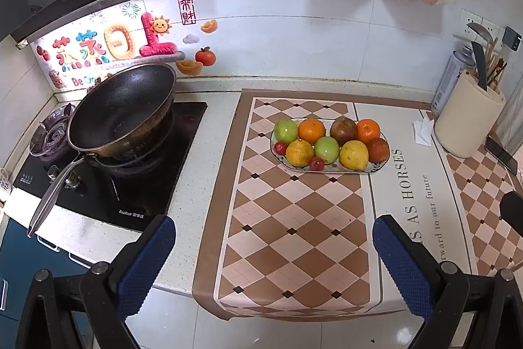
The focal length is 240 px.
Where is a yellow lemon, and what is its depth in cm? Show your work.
Position in the image: (300, 150)
Edge pixels: (292, 164), (306, 141)
Size in pixels = sqrt((306 - 292)^2 + (164 - 141)^2) = 27 px
True size ≈ 5.5 cm
Depth = focal length * true size / size in pixels = 240 * 5.5 / 27 = 48.9 cm
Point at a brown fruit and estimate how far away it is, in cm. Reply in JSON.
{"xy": [376, 147], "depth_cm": 48.7}
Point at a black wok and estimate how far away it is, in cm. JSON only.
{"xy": [125, 108], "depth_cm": 57.7}
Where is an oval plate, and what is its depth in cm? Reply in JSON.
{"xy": [330, 168], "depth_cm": 51.1}
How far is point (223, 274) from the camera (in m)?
0.379
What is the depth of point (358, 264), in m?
0.382
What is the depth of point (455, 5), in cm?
42.8
